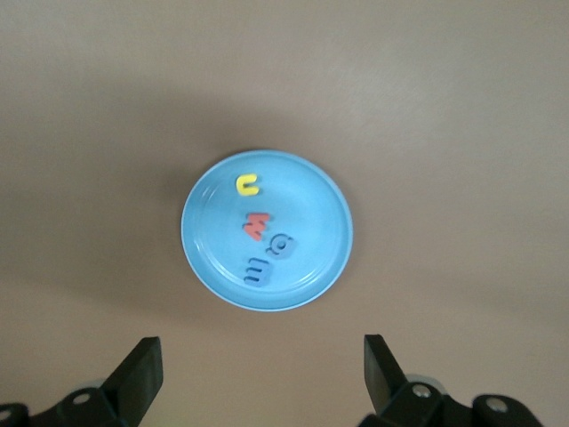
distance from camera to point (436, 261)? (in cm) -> 42.3 cm
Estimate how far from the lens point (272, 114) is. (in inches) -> 15.0 in
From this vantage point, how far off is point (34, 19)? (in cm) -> 36.1 cm
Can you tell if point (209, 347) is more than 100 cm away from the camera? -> nope
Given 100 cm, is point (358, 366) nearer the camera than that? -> yep
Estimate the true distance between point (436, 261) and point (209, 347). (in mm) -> 322 mm
